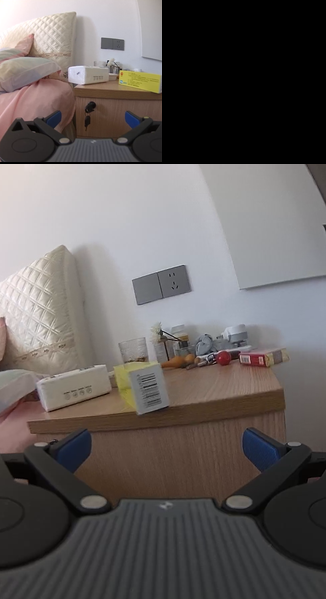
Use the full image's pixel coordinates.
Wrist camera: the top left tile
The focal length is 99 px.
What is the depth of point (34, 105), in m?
0.224
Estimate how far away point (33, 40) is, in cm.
52.9
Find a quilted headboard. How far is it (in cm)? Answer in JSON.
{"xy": [52, 40], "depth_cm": 53.3}
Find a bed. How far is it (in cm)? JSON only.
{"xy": [28, 96], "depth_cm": 23.2}
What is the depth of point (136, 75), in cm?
29.5
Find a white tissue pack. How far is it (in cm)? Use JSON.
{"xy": [88, 75], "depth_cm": 30.5}
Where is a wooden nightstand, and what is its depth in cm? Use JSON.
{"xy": [128, 91], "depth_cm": 26.3}
